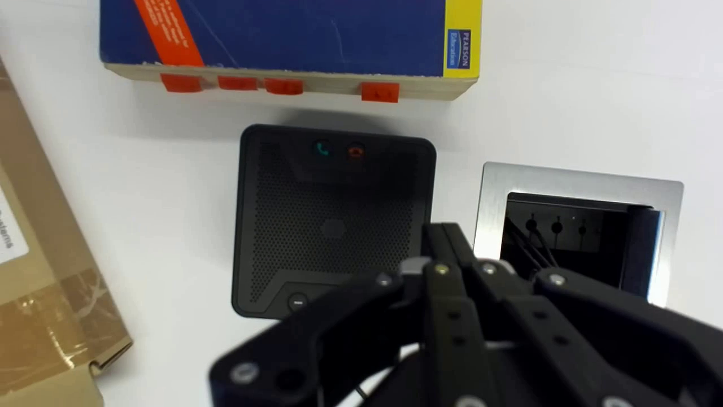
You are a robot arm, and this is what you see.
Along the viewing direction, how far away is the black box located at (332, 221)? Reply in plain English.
The z-distance from the camera to the black box located at (332, 221) is 0.253 m.

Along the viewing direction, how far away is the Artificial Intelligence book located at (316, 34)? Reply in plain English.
The z-distance from the camera to the Artificial Intelligence book located at (316, 34) is 0.268 m.

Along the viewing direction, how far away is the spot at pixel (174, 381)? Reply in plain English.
The z-distance from the camera to the spot at pixel (174, 381) is 0.329 m.

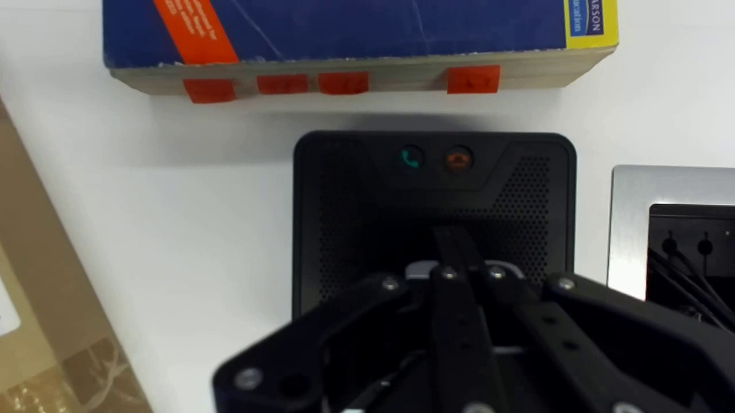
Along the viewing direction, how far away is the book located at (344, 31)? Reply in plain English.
The z-distance from the camera to the book located at (344, 31) is 0.202 m.

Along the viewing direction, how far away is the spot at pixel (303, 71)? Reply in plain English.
The z-distance from the camera to the spot at pixel (303, 71) is 0.211 m.

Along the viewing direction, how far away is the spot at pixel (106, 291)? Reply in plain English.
The z-distance from the camera to the spot at pixel (106, 291) is 0.253 m.

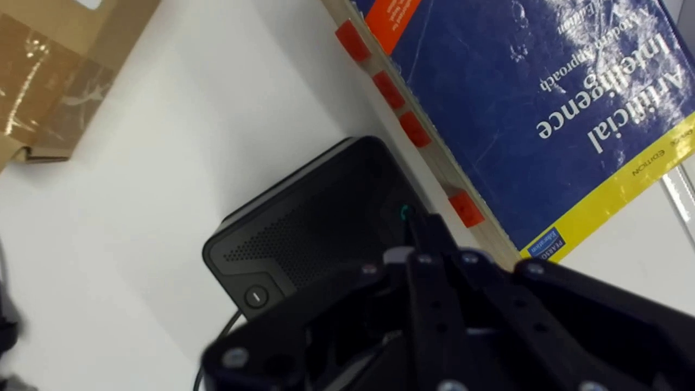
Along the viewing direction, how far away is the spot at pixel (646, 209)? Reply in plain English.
The z-distance from the camera to the spot at pixel (646, 209) is 0.333 m.

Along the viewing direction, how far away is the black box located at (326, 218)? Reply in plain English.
The z-distance from the camera to the black box located at (326, 218) is 0.224 m.

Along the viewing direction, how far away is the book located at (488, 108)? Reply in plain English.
The z-distance from the camera to the book located at (488, 108) is 0.260 m.

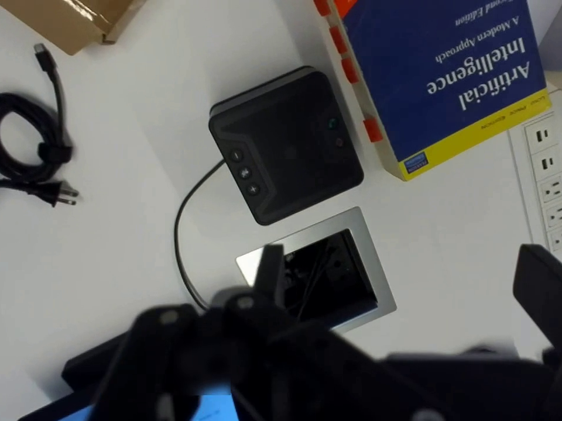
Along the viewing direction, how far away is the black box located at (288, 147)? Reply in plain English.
The z-distance from the camera to the black box located at (288, 147) is 0.411 m.

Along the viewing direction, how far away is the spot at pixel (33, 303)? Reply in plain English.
The z-distance from the camera to the spot at pixel (33, 303) is 0.516 m.

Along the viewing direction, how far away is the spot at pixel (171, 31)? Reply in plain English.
The z-distance from the camera to the spot at pixel (171, 31) is 0.434 m.

